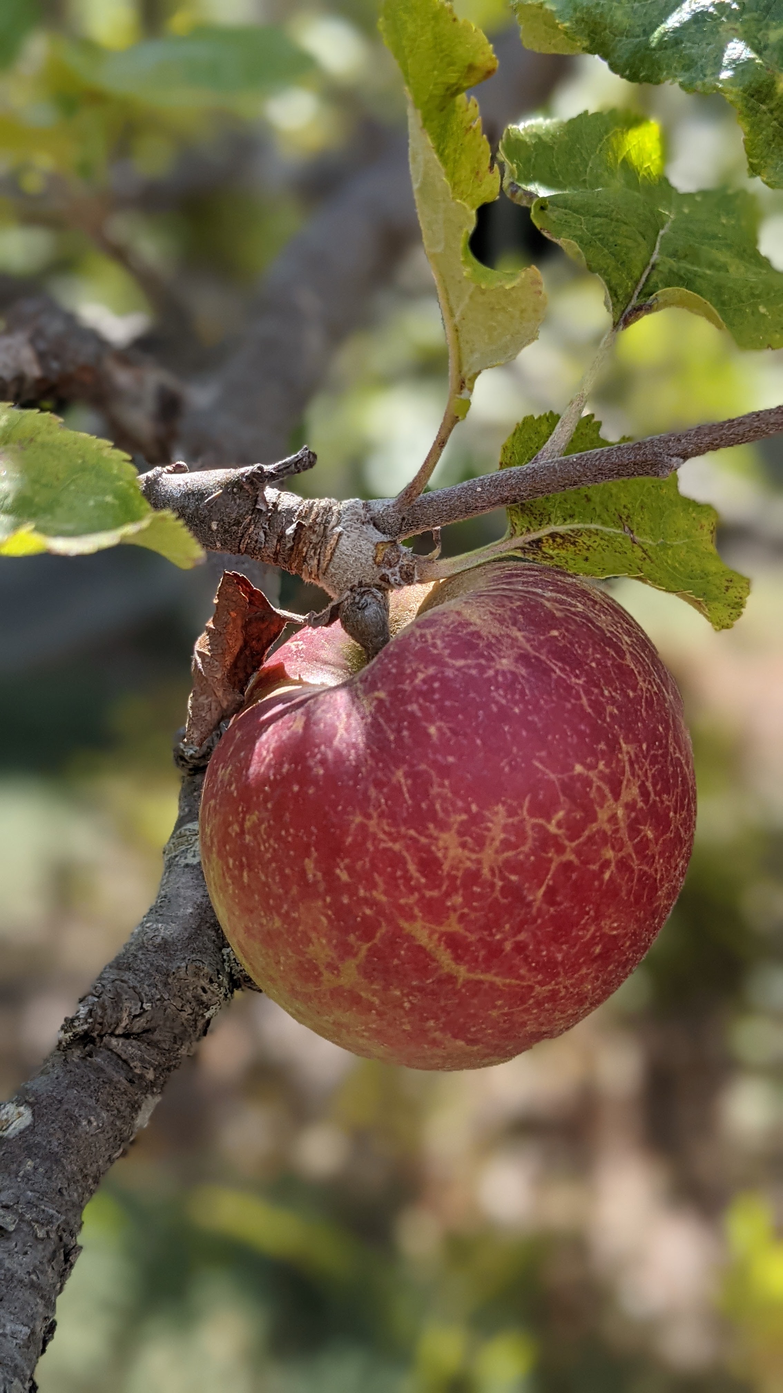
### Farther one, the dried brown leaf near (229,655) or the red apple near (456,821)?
the dried brown leaf

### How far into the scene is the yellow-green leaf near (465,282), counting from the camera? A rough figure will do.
9 inches

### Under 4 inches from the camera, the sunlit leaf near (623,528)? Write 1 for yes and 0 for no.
0

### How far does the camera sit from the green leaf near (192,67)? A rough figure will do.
17 inches

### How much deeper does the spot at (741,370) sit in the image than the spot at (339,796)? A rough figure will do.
14 inches

